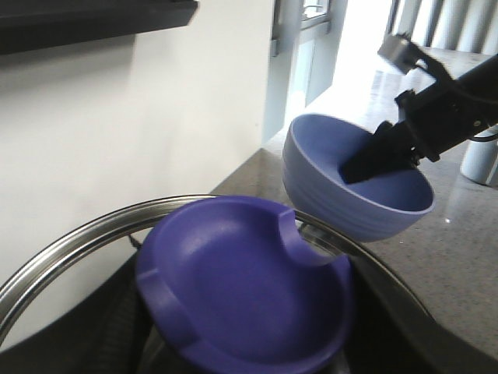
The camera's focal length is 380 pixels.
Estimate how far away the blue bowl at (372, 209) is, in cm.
33.6
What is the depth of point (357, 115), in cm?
107.8
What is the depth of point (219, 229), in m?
0.123
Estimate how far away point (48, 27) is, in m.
0.244
